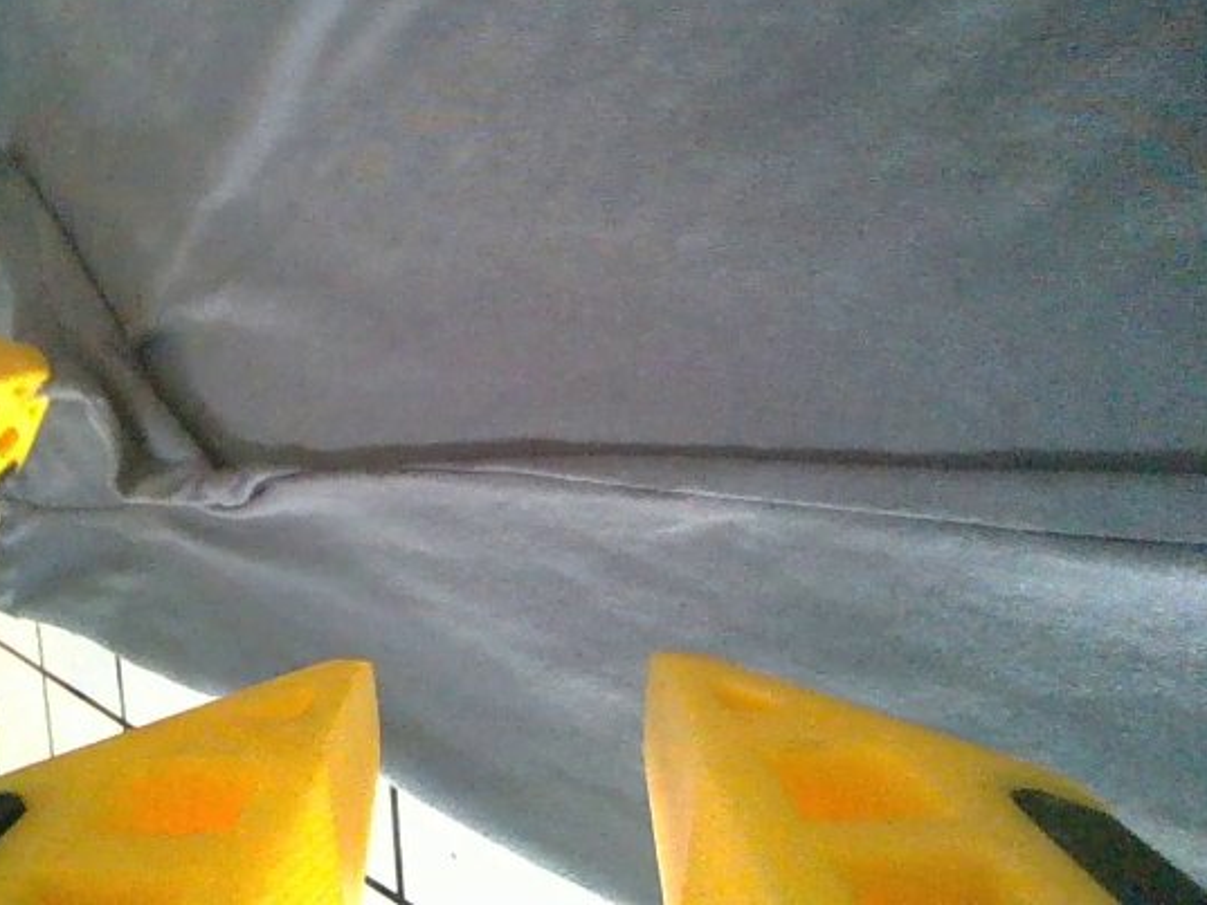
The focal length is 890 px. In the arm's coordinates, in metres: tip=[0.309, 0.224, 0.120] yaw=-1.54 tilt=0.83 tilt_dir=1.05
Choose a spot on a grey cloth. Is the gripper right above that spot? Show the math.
Grey cloth: pixel (560, 254)
Spot straight below the gripper: (884, 520)
Gap right in the picture ≈ -0.075 m
Gap up in the picture ≈ 0.055 m
Picture right, in the arm's axes = (cos(yaw), sin(yaw)) = (cos(-1.54), sin(-1.54)) = (0.031, -1.000)
Picture up, in the arm's axes = (-sin(yaw), cos(yaw)) = (1.000, 0.031)
Move = gap right × picture right + gap up × picture up = -0.075 × (0.031, -1.000) + 0.055 × (1.000, 0.031) = (0.053, 0.077) m
New position = tip + move = (0.309, 0.224) + (0.053, 0.077) = (0.362, 0.301) m
Distance to move = √(0.053² + 0.077²) = 0.093 m
Lined up (within 0.02 m)? 0.093 ≥ 0.02, so no
